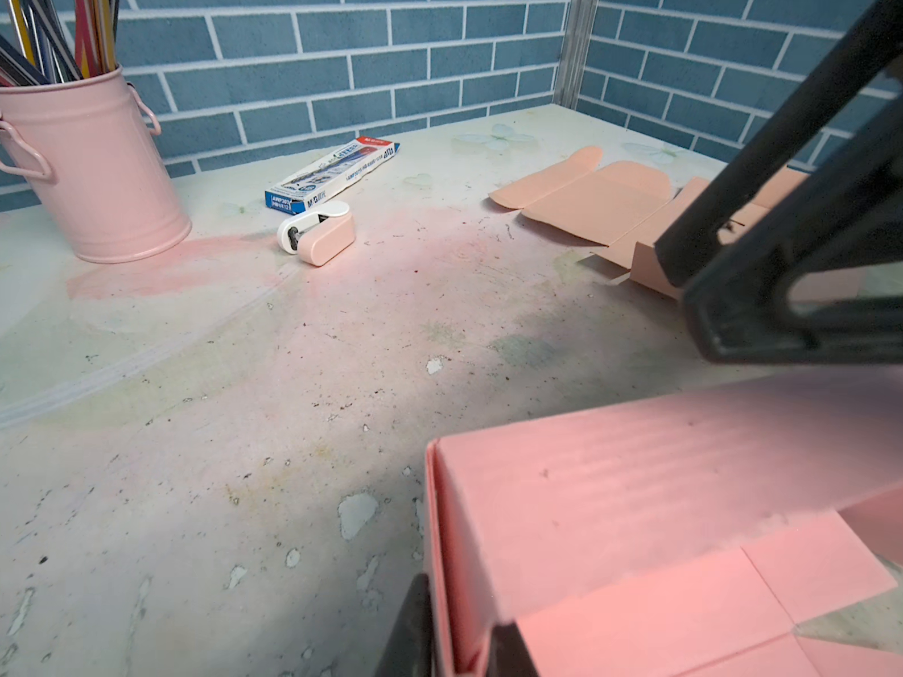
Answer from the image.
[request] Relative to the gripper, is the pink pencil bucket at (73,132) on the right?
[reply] No.
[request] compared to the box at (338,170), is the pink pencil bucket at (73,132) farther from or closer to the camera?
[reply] closer
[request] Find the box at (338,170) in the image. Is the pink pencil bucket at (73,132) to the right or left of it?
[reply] left
